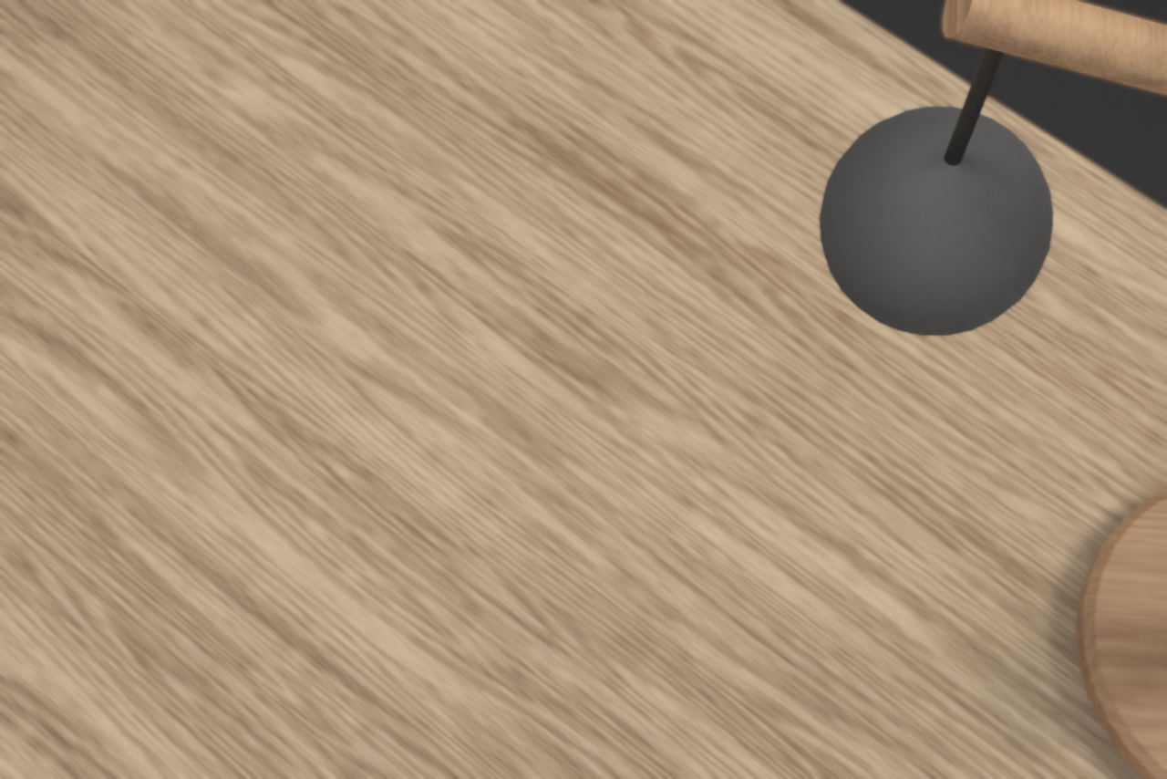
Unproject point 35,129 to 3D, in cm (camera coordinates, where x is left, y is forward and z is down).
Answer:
(20.5, 62.1, -9.7)

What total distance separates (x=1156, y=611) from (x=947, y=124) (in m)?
0.288

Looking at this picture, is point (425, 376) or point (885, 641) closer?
point (885, 641)

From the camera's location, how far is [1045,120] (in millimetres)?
1373

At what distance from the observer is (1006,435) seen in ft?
1.876

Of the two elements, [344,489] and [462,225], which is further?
[462,225]

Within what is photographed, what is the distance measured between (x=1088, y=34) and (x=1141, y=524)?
12.80 inches

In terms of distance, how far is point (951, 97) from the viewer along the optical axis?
2.060ft

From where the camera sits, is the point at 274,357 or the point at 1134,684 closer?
the point at 1134,684

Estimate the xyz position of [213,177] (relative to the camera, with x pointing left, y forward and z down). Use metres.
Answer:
(0.136, 0.613, -0.078)

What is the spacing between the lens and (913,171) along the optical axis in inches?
11.53

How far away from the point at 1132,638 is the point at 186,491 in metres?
0.314

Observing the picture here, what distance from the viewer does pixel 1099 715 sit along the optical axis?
52.7 cm

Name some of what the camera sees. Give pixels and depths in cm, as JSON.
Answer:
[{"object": "ball", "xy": [935, 223], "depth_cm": 29.1}]

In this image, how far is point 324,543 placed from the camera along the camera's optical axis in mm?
555

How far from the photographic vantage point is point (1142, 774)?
20.47 inches

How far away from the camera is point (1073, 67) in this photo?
0.842 ft

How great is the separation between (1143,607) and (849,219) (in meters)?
0.286
